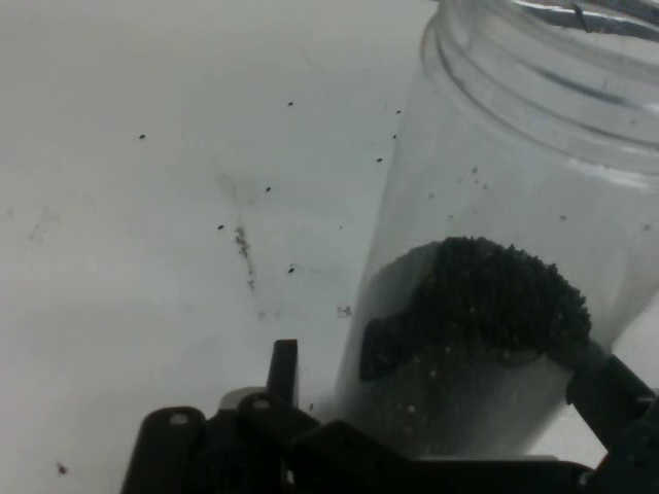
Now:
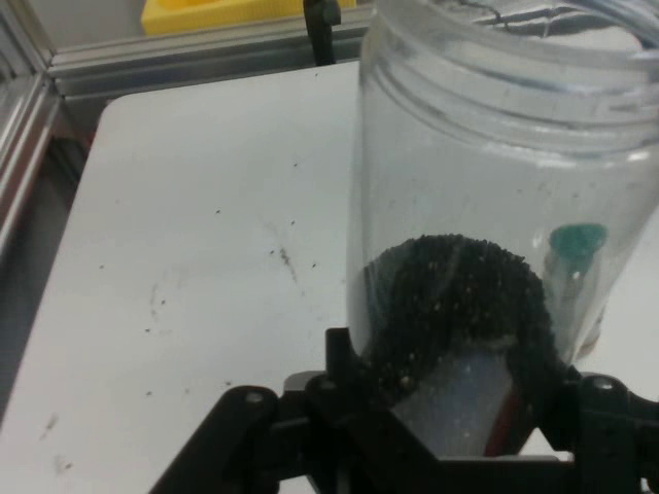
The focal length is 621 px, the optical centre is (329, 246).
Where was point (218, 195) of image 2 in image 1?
[151, 114]
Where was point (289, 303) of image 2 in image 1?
[232, 327]
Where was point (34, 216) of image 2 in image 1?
out of view
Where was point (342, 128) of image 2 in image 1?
[369, 76]
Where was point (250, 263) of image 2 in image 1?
[176, 238]
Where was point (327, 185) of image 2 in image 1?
[335, 149]
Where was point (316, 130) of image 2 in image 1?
[330, 67]
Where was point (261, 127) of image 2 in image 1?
[245, 40]
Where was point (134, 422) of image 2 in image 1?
out of view
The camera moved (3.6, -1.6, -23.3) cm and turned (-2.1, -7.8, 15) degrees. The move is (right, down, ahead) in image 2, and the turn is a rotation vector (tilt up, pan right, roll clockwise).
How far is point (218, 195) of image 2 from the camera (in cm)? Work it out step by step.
Same point in image 1: (151, 114)
Lens distortion: small
With the camera's turn undone = (151, 114) rotated by (2.1, 7.8, -15) degrees = (208, 134)
Shift in y = 134 - 195 = -61 px
Pixels from centre = 134 - 246 = -112 px
Depth = (focal length · move down - pixels from centre · move ahead) / shift = (621 · (-1.6) - (-112) · (-23.3)) / (-61) = (-993.6 - 2609.6) / (-61) = -3603.2 / (-61) = 59.1 cm
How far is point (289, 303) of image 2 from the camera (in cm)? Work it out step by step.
Same point in image 1: (232, 327)
Lens distortion: small
With the camera's turn undone = (232, 327) rotated by (2.1, 7.8, -15) degrees = (338, 315)
Shift in x = 338 - 289 = 49 px
Pixels from centre = 338 - 329 = 9 px
Depth = (focal length · move right - pixels from centre · move ahead) / shift = (621 · 3.6 - 9 · (-23.3)) / 49 = (2235.6 - (-209.7)) / 49 = 2445.3 / 49 = 49.9 cm
